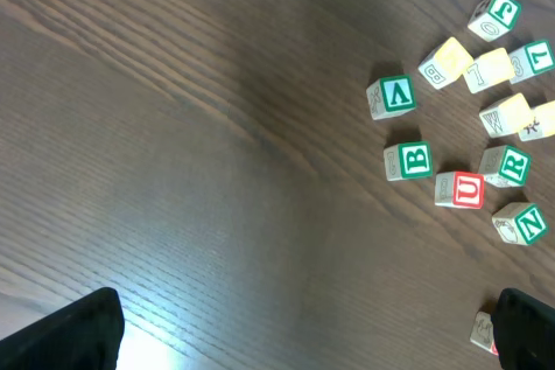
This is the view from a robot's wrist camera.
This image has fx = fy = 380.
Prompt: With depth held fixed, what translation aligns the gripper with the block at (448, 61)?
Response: Right 5.1 inches, up 0.6 inches

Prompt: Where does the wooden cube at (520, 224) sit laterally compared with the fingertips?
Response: Right 7.8 inches

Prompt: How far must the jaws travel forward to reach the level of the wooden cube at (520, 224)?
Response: 8.6 inches

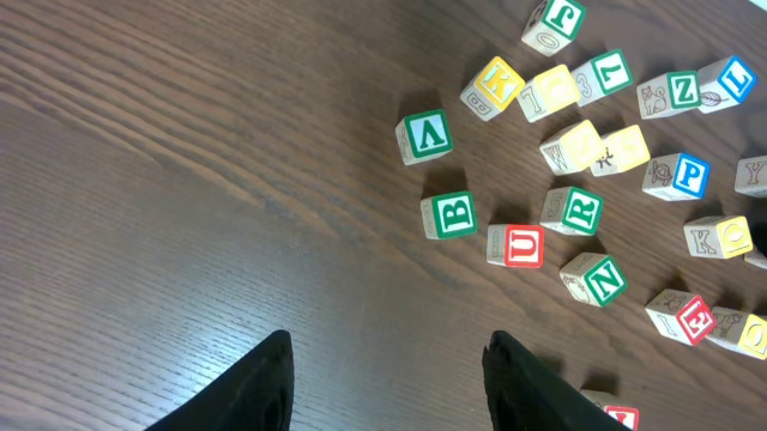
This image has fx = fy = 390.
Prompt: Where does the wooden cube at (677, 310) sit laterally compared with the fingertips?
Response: Right 9.1 inches

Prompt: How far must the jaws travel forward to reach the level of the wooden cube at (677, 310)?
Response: 6.7 inches

